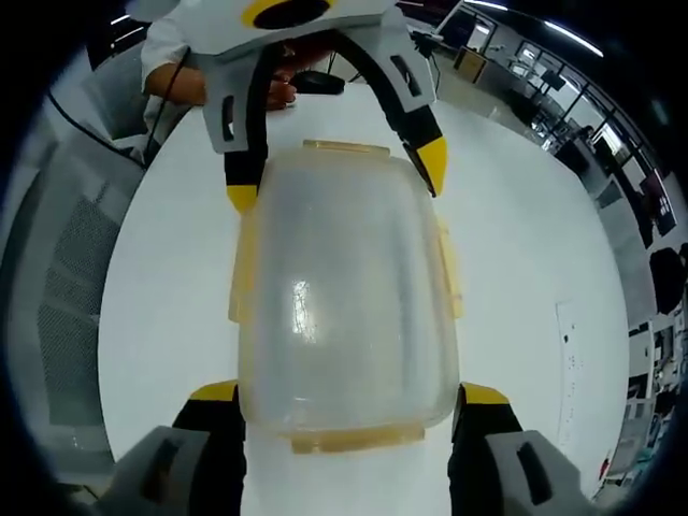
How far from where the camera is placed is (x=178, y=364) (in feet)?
0.47

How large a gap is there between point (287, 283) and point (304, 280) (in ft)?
0.04

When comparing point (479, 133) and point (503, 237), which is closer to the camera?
point (503, 237)

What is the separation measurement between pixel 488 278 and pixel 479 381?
0.346ft

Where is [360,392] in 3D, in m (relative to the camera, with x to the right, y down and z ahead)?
(0.009, 0.071, 0.124)

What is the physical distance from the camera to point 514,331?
0.19m

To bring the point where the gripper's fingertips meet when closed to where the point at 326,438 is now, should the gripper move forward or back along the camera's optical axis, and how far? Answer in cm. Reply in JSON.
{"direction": "back", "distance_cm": 2.1}

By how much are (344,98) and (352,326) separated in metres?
0.37

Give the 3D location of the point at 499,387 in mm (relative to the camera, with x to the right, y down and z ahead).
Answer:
(153, 112, 167)

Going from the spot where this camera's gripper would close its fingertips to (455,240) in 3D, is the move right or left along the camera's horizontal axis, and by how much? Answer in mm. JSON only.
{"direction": "right", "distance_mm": 104}

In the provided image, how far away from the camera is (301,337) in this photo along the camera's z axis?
133 millimetres

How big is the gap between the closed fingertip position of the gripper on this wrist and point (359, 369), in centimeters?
0.3

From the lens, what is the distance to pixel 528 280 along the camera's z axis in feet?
0.70

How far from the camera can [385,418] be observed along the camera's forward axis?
11.7cm

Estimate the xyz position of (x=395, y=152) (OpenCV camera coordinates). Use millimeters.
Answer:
(64, -158, 255)

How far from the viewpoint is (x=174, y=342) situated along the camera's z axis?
149mm

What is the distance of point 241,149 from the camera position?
104 millimetres

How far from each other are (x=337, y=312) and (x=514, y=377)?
20.4 centimetres

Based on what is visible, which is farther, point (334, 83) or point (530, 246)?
point (334, 83)

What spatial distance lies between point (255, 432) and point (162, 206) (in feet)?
0.83

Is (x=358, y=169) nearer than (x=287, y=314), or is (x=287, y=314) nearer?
(x=287, y=314)

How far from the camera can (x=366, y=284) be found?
14.8 cm

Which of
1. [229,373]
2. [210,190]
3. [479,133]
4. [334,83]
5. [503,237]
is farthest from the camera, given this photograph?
[479,133]

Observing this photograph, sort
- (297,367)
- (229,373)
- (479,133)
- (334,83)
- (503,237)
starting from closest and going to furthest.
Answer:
1. (297,367)
2. (229,373)
3. (503,237)
4. (334,83)
5. (479,133)

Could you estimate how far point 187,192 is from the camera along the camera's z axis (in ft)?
0.66

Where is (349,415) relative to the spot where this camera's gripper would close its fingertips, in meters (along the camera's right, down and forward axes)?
(-0.008, 0.028, -0.010)

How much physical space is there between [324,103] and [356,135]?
0.349 feet
